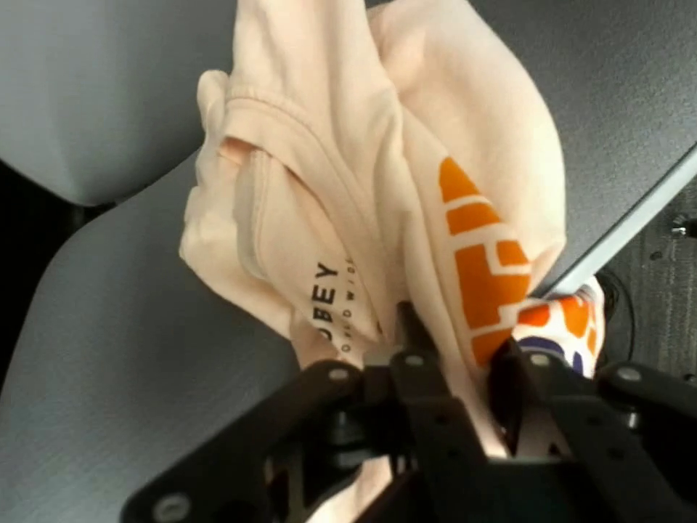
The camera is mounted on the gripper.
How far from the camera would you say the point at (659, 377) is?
11.8 cm

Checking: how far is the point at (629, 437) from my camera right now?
9.2 cm

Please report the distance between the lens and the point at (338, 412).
11.4 cm

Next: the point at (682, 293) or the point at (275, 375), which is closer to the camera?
the point at (275, 375)

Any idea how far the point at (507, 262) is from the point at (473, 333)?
2.2 cm

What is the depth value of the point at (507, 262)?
14.6 cm

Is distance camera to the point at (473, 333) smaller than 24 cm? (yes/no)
yes

